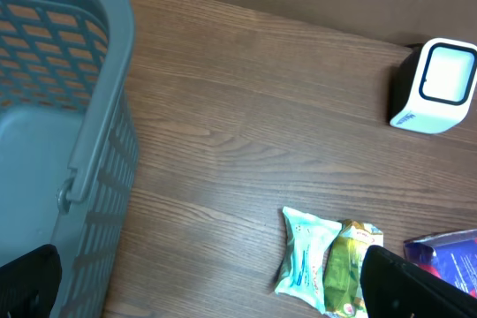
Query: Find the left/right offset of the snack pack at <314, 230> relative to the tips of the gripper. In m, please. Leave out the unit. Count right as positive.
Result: +0.156
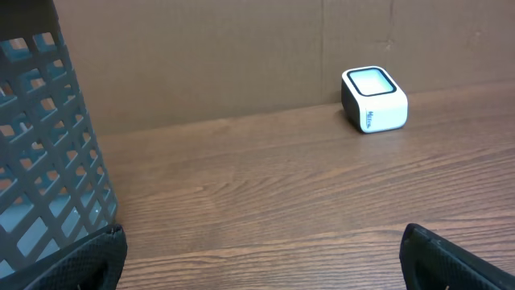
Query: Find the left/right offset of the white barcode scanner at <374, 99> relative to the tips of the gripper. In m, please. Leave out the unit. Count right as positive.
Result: +0.206
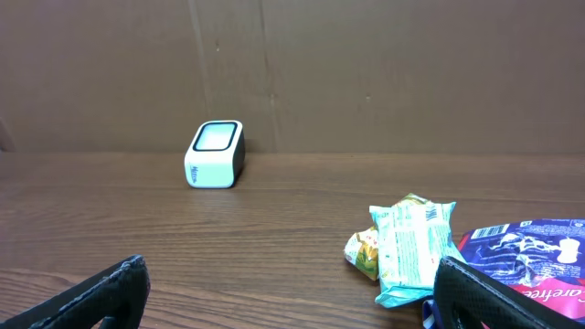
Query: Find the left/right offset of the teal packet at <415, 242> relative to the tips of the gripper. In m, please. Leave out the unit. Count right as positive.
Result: +0.112
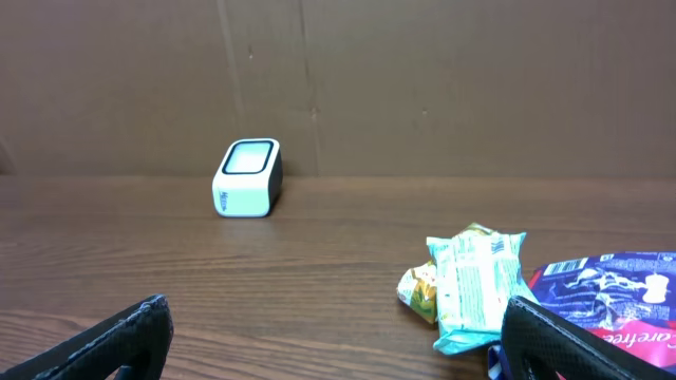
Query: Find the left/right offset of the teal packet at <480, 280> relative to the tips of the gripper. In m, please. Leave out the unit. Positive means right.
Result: +0.112
